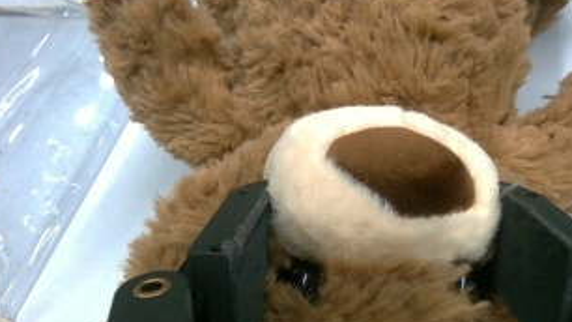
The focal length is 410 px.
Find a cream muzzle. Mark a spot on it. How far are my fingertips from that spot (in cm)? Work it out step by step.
Where the fingertips would meet: pixel (380, 210), depth ~ 11.4 cm
Cream muzzle: pixel (322, 214), depth ~ 8.8 cm
Forward = object depth - fingertip depth = 8.8 - 11.4 = -2.6 cm
Right of the fingertips ~ -1.5 cm
Down from the fingertips ~ -0.1 cm
Straight-line distance = sqrt(forward**2 + right**2 + down**2) = sqrt((-2.6)**2 + (-1.5)**2 + (-0.1)**2) = 3.0 cm
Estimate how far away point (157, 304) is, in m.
0.061
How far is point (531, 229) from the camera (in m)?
0.080
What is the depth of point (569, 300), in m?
0.069
